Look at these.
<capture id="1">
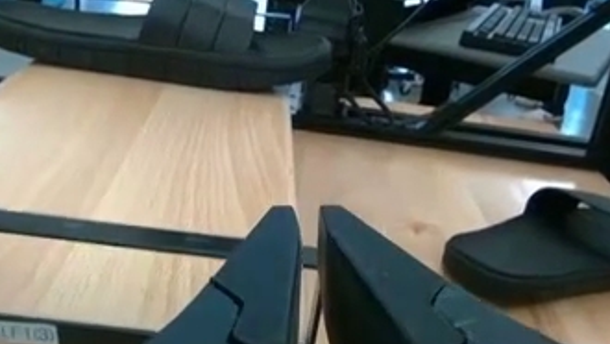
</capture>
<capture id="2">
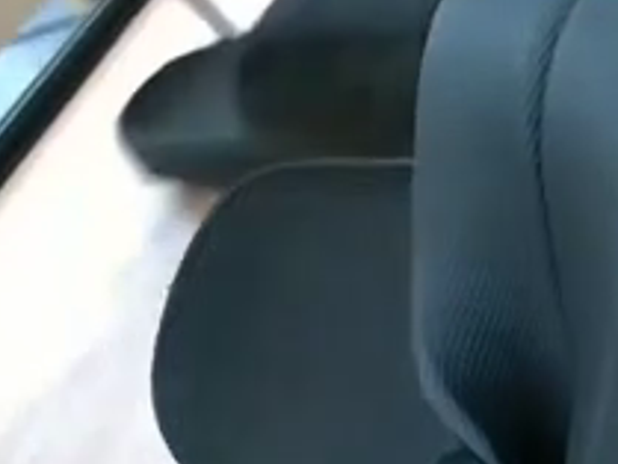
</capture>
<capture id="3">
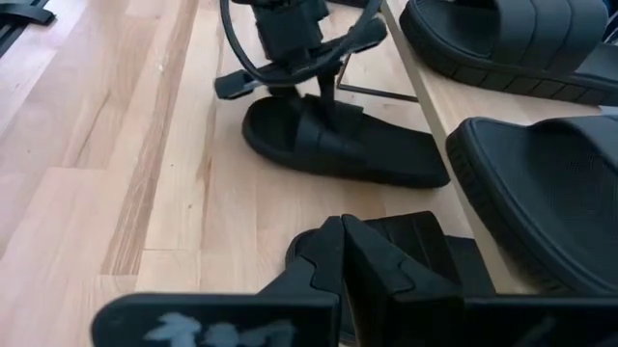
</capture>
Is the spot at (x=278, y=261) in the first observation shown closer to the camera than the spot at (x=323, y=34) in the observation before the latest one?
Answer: yes
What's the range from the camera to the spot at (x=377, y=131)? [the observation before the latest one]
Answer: approx. 32.6 centimeters
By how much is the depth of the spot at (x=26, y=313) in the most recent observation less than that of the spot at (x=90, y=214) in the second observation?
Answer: 29.2 centimeters
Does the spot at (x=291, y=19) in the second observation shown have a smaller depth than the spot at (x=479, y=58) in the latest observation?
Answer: no
